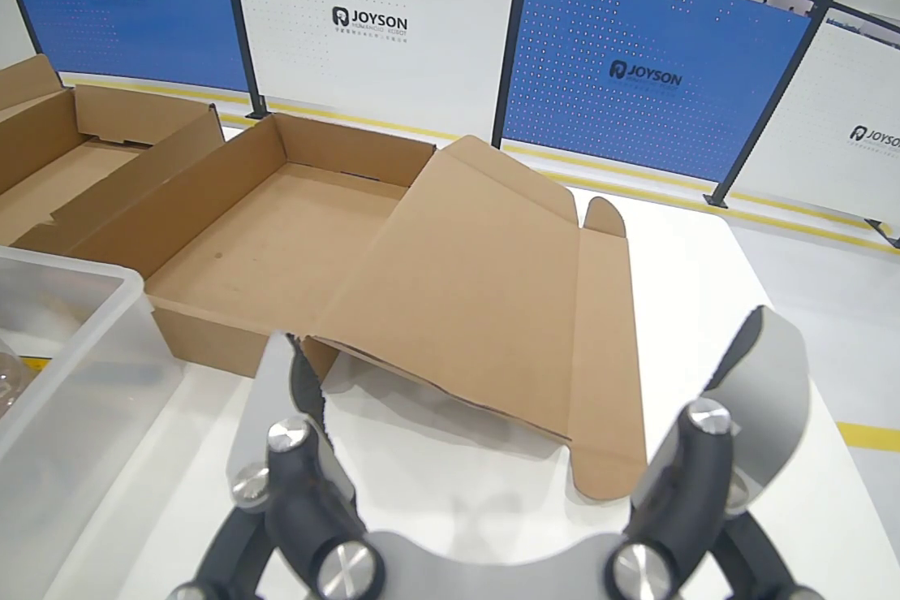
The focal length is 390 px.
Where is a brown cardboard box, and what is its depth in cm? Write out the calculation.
Location: (454, 267)
Edges: (154, 188), (636, 353)
Apparent span = sqrt((636 - 154)**2 + (353 - 188)**2) = 509 px
Physical span ~ 48.1 cm
Distance = focal length * physical span / apparent span = 390 * 48.1 / 509 = 36.9 cm
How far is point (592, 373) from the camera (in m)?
0.350
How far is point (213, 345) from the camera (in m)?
0.276
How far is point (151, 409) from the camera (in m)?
0.260
